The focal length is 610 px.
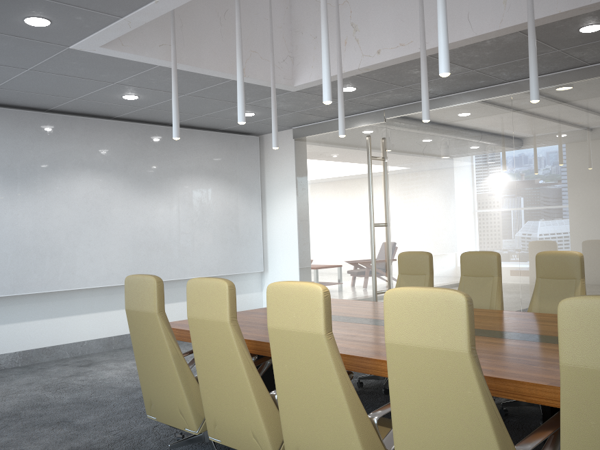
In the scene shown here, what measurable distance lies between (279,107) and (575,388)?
711cm

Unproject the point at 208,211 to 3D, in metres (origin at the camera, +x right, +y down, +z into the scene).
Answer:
(-1.55, -0.22, 10.26)

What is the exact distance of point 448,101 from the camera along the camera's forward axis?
8448mm

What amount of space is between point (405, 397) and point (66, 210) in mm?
6885

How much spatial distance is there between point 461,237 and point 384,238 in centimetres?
132

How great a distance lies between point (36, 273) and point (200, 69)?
3.75m

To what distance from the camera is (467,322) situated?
254cm

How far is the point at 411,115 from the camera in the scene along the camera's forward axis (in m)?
8.92

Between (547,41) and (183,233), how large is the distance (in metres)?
6.13

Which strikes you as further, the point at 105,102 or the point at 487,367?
the point at 105,102

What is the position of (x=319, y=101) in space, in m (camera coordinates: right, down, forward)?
(0.28, -1.75, 8.57)

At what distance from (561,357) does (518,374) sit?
0.95m

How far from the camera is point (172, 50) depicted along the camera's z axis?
234 inches

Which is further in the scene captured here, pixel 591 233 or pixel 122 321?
pixel 122 321

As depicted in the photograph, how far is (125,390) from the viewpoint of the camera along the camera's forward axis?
672 cm

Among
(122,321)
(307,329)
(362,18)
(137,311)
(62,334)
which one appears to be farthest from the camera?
(122,321)

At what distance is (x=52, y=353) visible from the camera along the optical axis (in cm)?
851

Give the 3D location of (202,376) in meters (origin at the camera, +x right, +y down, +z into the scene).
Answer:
(-0.64, 1.00, 4.02)

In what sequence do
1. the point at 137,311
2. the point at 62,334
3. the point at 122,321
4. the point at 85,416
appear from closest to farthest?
1. the point at 137,311
2. the point at 85,416
3. the point at 62,334
4. the point at 122,321

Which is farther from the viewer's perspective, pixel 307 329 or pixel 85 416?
pixel 85 416

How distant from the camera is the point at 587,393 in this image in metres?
2.23

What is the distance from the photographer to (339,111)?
6.17 metres

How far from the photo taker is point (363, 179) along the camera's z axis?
9577 millimetres
